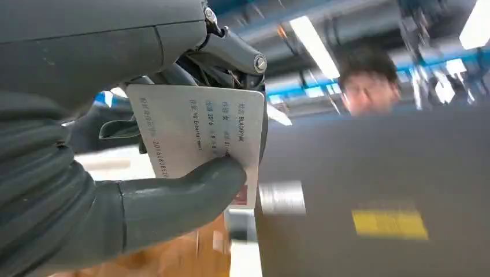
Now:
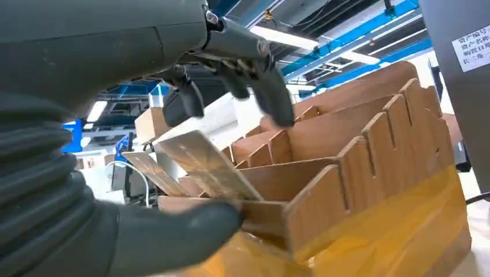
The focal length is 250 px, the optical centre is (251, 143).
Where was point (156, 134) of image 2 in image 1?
hidden
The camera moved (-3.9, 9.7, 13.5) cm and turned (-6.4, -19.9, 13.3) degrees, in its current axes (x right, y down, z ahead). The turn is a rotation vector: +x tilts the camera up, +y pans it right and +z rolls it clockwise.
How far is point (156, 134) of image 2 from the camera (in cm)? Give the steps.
In image 1: hidden, so can't triangulate
Estimated depth ≈ 92.6 cm
